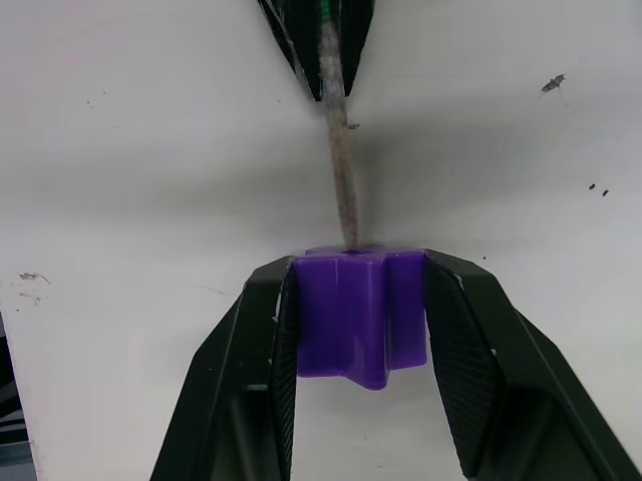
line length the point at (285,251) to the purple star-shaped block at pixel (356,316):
3.1cm
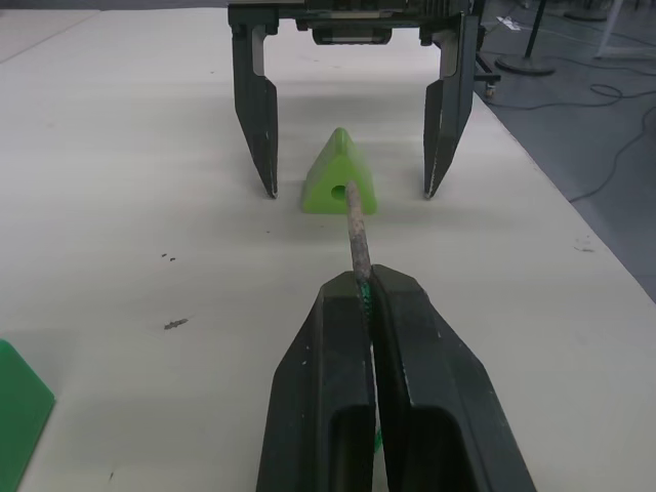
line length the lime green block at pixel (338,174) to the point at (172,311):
8.4cm
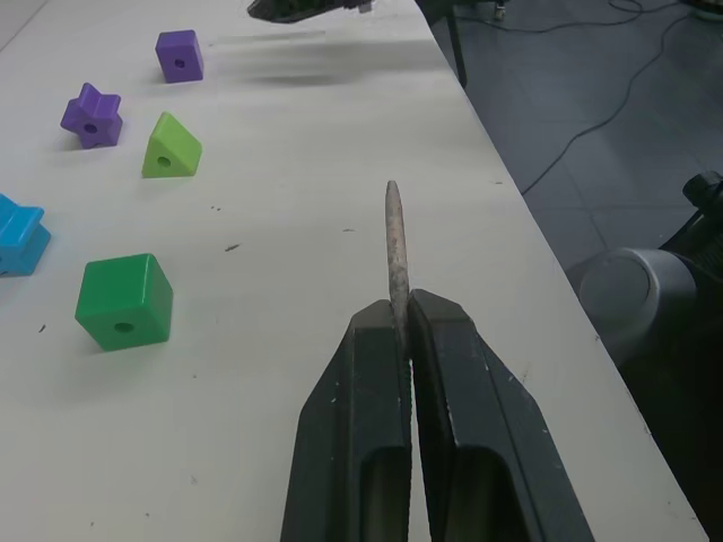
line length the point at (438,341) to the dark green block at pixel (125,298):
15.2cm
